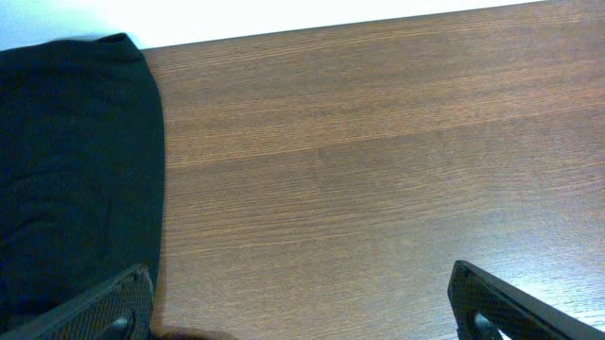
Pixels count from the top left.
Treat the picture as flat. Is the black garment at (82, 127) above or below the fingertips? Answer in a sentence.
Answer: The black garment at (82, 127) appears above the fingertips in the picture.
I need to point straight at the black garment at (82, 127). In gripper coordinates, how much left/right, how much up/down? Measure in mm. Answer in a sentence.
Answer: In the gripper's frame, pointing the fingers straight at the black garment at (82, 127) calls for a shift of 251 mm to the left and 35 mm down.
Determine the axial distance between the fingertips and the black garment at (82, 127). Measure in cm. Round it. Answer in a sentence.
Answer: Moving straight along its axis, the tool tip reaches the level of the black garment at (82, 127) after 26 cm.
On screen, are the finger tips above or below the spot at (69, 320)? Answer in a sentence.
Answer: In the frame, the finger tips are above the spot at (69, 320).
